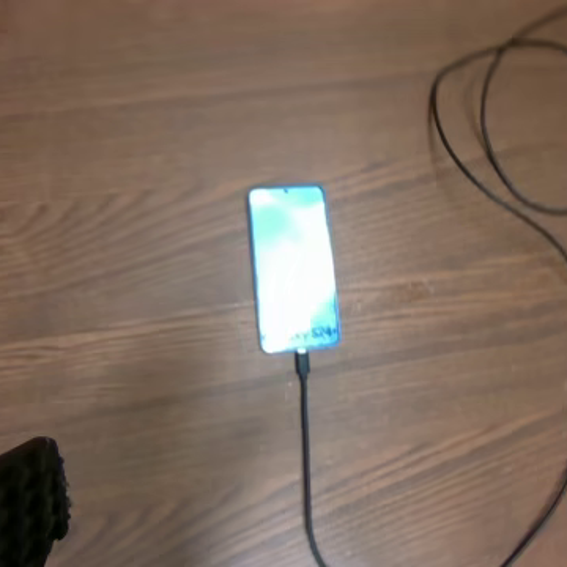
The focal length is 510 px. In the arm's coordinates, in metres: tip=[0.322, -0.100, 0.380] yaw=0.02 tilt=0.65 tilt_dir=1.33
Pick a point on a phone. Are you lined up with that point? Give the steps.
Phone: pixel (287, 211)
Where the gripper would land if it went straight down: (228, 389)
Error right in the picture ~ 0.050 m
Error up in the picture ~ 0.168 m
Picture right, in the arm's axes = (cos(yaw), sin(yaw)) = (cos(0.02), sin(0.02)) = (1.000, 0.020)
Picture up, in the arm's axes = (-sin(yaw), cos(yaw)) = (-0.020, 1.000)
Move = error right * picture right + error up * picture up = 0.050 * (1.000, 0.020) + 0.168 * (-0.020, 1.000) = (0.047, 0.169) m
Target = tip + move = (0.322, -0.100) + (0.047, 0.169) = (0.369, 0.069) m
Distance to move = sqrt(0.047**2 + 0.169**2) = 0.175 m
Lined up (within 0.02 m)? 0.175 >= 0.02, so no
